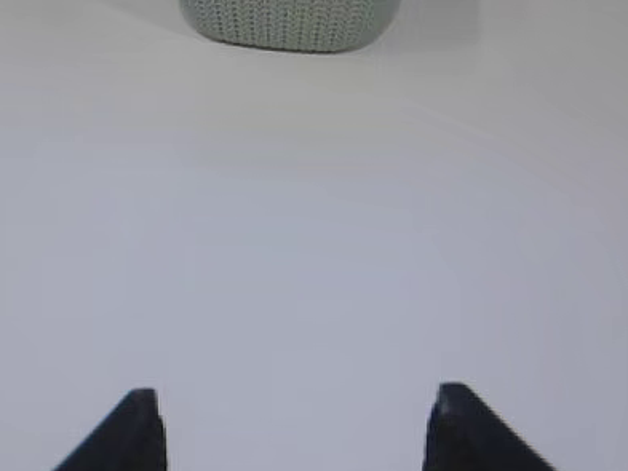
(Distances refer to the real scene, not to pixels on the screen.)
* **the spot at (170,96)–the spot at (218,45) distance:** 5.6 centimetres
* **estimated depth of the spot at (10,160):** 43.3 centimetres
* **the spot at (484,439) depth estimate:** 9.8 centimetres
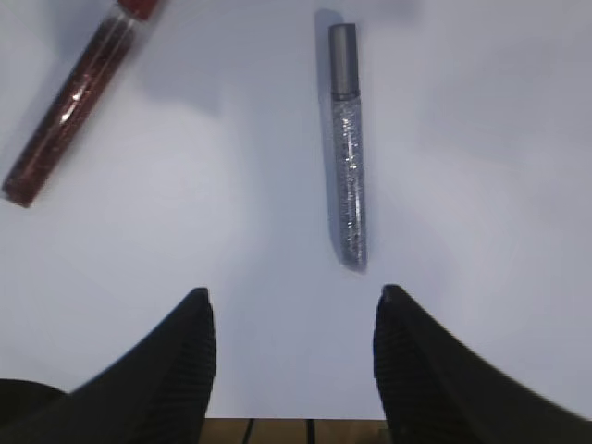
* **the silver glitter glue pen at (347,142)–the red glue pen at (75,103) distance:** 12.2 centimetres
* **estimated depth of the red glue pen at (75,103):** 19.2 centimetres
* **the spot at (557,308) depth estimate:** 30.9 centimetres
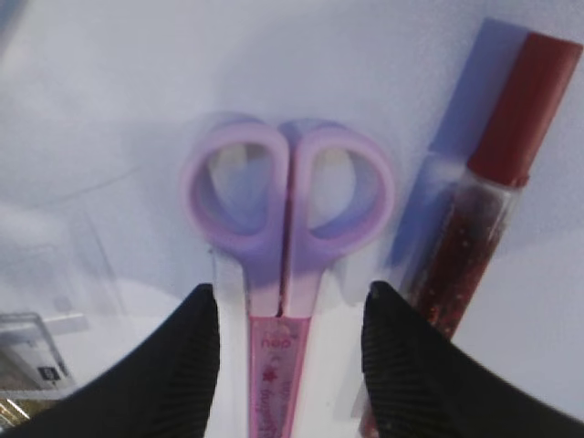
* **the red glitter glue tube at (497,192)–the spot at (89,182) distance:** 9.8 centimetres
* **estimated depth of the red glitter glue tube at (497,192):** 10.5 centimetres
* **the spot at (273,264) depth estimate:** 11.8 centimetres
